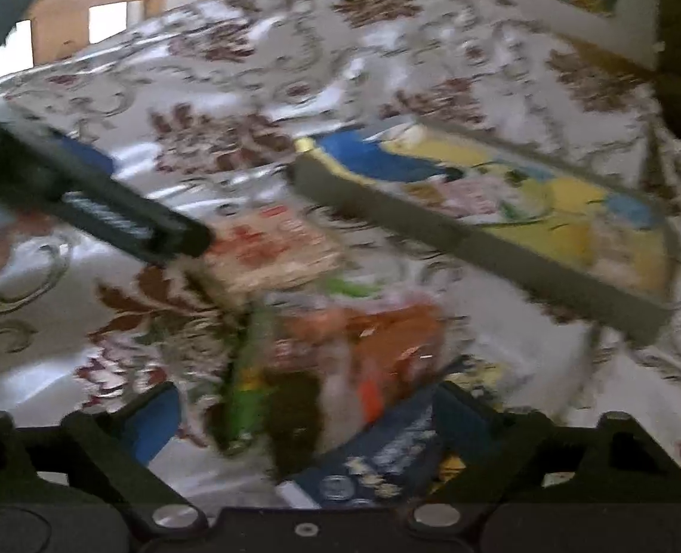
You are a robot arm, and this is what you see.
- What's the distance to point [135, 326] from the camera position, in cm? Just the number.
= 22.3
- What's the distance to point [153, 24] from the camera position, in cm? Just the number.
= 59.9
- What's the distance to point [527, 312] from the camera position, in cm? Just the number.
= 30.1
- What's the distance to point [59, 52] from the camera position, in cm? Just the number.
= 53.1
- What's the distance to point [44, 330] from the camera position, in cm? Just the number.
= 21.3
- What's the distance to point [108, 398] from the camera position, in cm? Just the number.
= 19.4
